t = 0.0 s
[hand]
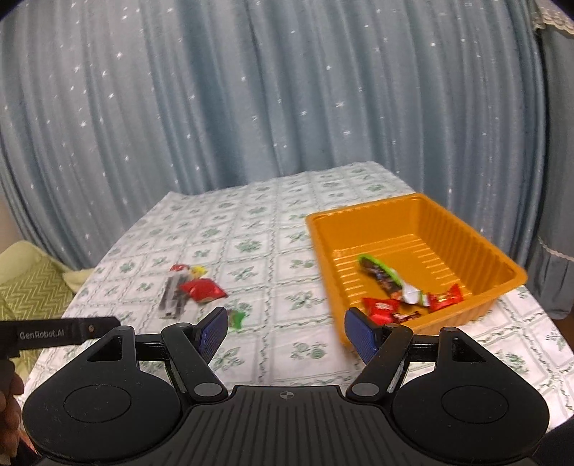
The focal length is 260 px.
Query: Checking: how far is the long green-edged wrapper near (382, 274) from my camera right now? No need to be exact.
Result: approximately 32 cm
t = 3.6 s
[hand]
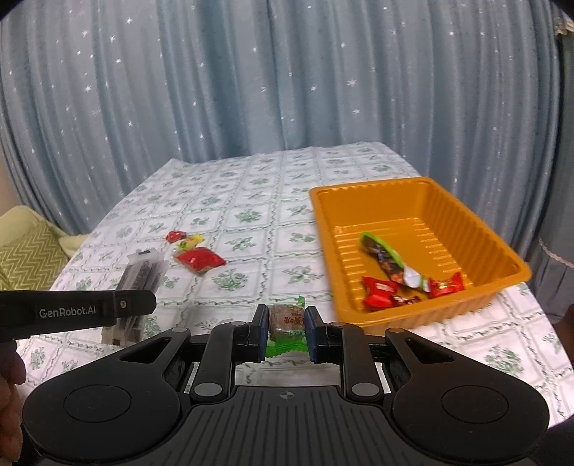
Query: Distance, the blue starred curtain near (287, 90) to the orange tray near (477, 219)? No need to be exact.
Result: approximately 72 cm
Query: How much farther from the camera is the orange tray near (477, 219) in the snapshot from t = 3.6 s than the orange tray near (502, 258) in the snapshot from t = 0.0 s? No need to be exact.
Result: 5 cm
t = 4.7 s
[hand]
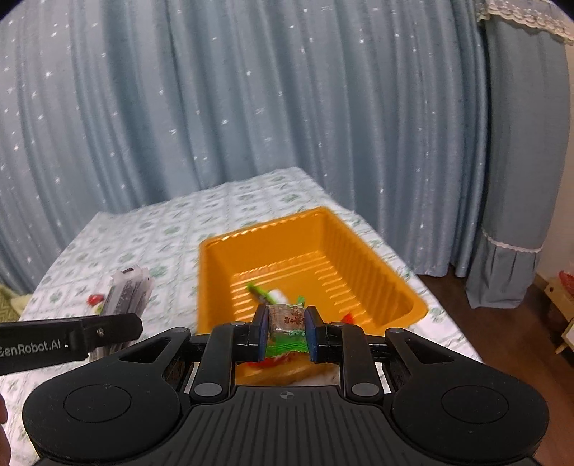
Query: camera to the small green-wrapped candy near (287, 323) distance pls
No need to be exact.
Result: approximately 13 cm
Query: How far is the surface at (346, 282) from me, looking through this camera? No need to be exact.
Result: approximately 36 cm
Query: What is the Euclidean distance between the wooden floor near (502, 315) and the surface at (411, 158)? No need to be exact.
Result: approximately 93 cm
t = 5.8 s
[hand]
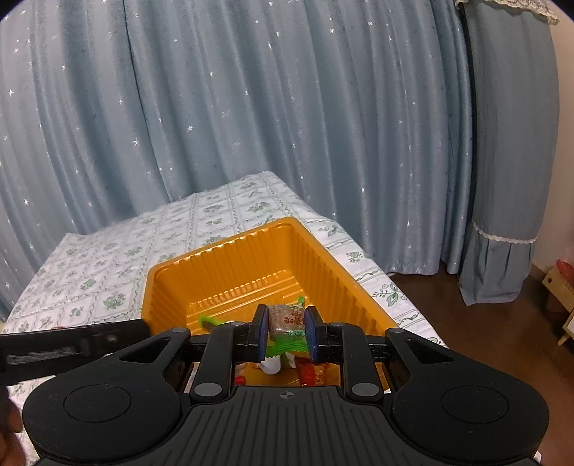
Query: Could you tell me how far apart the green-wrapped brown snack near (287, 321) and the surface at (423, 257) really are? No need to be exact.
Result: approximately 133 cm
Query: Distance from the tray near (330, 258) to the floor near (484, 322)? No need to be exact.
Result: approximately 118 cm
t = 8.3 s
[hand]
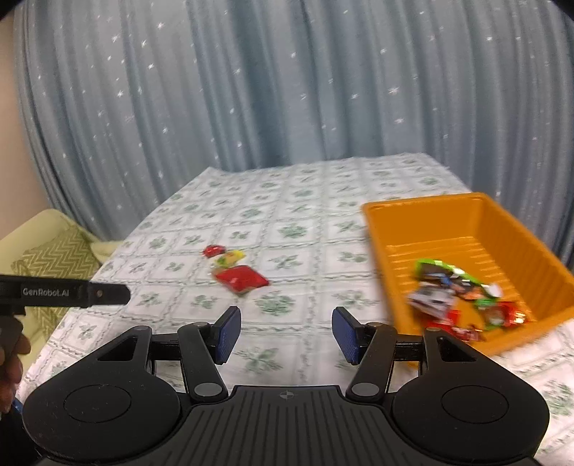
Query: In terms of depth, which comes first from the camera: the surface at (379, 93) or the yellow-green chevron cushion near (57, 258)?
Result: the surface at (379, 93)
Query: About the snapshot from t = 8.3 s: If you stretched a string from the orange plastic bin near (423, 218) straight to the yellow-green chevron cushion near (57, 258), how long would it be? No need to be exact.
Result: approximately 127 cm
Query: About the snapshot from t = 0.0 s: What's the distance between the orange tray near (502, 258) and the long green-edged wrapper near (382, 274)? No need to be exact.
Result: approximately 15 cm
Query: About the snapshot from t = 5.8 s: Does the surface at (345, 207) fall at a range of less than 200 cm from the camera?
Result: yes
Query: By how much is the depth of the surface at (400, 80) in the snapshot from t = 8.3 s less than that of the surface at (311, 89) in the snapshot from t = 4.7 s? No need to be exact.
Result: 17 cm
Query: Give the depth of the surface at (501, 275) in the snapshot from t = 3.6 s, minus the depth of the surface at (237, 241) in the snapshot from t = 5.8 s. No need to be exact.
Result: -13 cm
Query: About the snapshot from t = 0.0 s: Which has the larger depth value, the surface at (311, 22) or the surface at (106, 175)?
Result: the surface at (106, 175)
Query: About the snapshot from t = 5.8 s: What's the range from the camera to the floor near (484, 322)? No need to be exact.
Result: approximately 97 cm
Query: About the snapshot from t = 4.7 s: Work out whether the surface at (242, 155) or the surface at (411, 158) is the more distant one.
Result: the surface at (411, 158)
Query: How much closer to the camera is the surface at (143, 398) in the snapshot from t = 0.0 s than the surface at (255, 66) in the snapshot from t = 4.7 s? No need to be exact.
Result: 66 cm
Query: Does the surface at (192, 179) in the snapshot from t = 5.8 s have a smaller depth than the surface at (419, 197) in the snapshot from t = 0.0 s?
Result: no
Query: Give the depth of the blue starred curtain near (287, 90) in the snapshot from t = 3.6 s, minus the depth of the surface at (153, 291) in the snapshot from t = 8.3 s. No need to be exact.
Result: 37 cm
